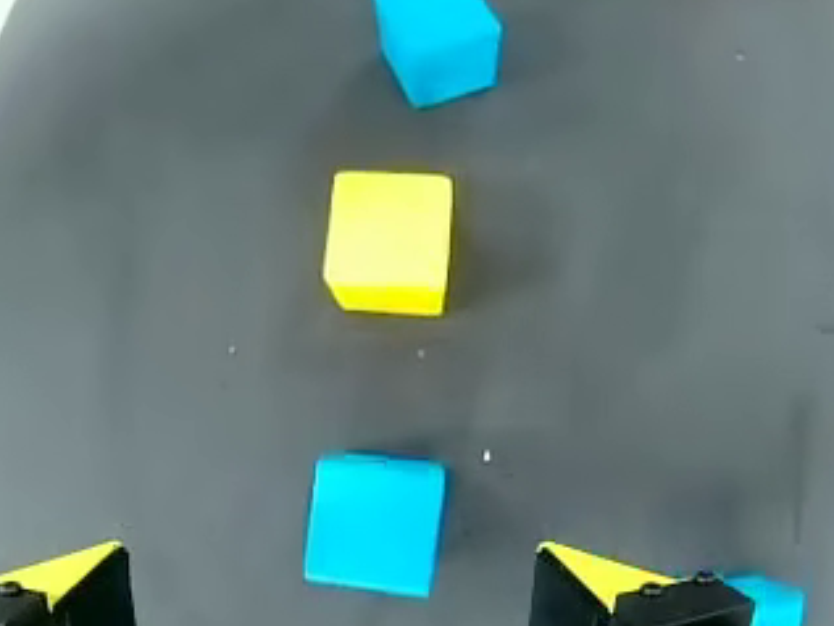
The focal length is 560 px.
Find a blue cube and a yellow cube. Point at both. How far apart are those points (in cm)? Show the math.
Blue cube: at (374, 524), depth: about 12.4 cm
Yellow cube: at (393, 245), depth: about 13.2 cm
Offset in the image plane: about 6.6 cm
Depth offset = 13.2 - 12.4 = 0.8 cm
Distance = sqrt(offset in the image plane^2 + depth offset^2) = sqrt(6.6^2 + 0.8^2) = 6.6 cm
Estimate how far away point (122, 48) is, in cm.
19.5
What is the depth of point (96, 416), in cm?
17.1
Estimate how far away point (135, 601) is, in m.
0.16
